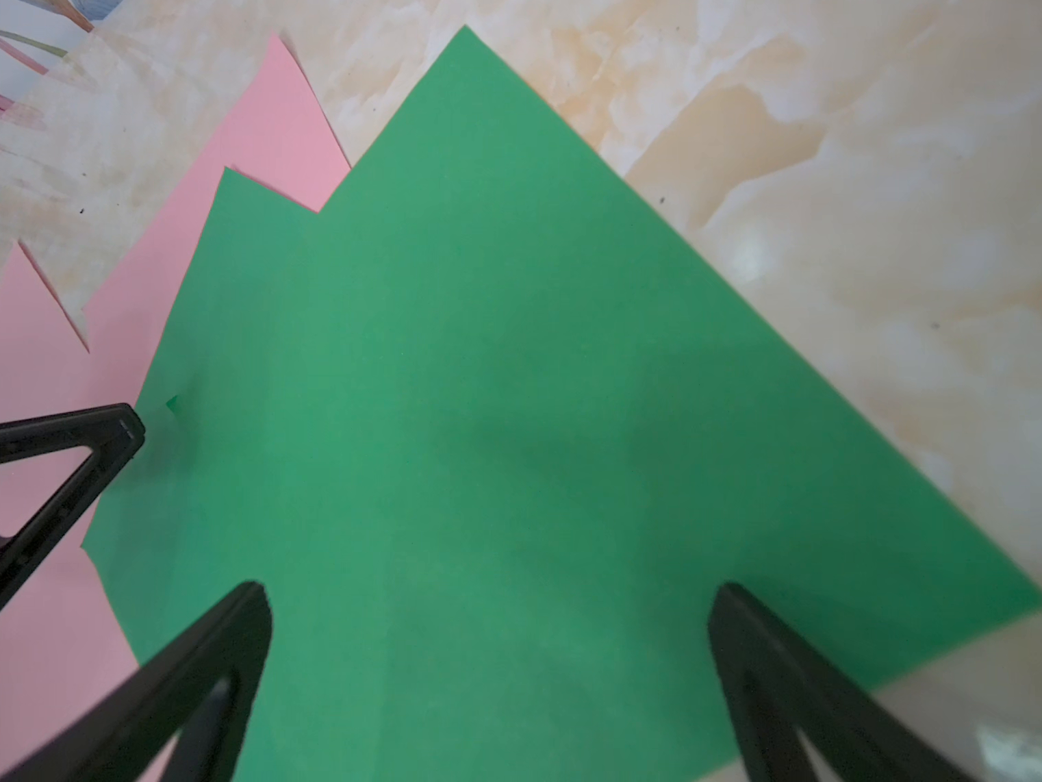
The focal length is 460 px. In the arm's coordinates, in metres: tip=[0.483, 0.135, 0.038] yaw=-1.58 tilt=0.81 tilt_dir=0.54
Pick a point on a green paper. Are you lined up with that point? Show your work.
Green paper: at (484, 424)
Where the gripper would land if lowered straight down: (536, 589)
Gap right in the image ≈ -0.015 m
Gap up in the image ≈ 0.039 m
Image right, in the arm's axes = (cos(yaw), sin(yaw)) = (cos(-1.58), sin(-1.58)) = (-0.009, -1.000)
Image up, in the arm's axes = (-sin(yaw), cos(yaw)) = (1.000, -0.009)
Move = gap right · image right + gap up · image up = -0.015 · (-0.009, -1.000) + 0.039 · (1.000, -0.009) = (0.039, 0.015) m
New position = tip + move = (0.483, 0.135) + (0.039, 0.015) = (0.522, 0.150) m
Length of the move = √(0.039² + 0.015²) = 0.042 m
Lined up (within 0.02 m)? 0.042 ≥ 0.02, so no
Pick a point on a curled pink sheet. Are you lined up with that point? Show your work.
Curled pink sheet: at (55, 643)
Where the gripper would land if lowered straight down: (536, 589)
Gap right in the image ≈ -0.259 m
Gap up in the image ≈ -0.056 m
Image right, in the arm's axes = (cos(yaw), sin(yaw)) = (cos(-1.58), sin(-1.58)) = (-0.009, -1.000)
Image up, in the arm's axes = (-sin(yaw), cos(yaw)) = (1.000, -0.009)
Move = gap right · image right + gap up · image up = -0.259 · (-0.009, -1.000) + (-0.056) · (1.000, -0.009) = (-0.054, 0.260) m
New position = tip + move = (0.483, 0.135) + (-0.054, 0.260) = (0.429, 0.395) m
Length of the move = √((-0.054)² + 0.260²) = 0.266 m
Lined up (within 0.02 m)? 0.266 ≥ 0.02, so no
